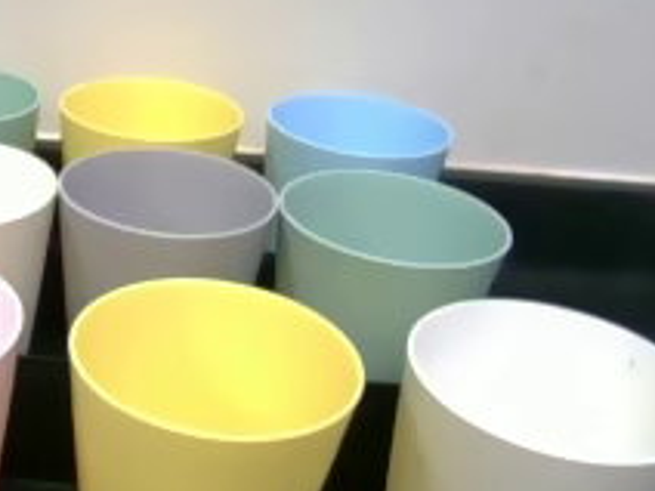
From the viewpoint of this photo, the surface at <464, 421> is 258 mm away.
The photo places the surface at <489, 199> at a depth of 515 mm.
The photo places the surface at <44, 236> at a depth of 340 mm.
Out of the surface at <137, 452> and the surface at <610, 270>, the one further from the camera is the surface at <610, 270>.
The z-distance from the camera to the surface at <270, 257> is 380 mm.
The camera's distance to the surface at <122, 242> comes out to 329 mm.
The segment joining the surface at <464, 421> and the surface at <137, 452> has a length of 80 mm.
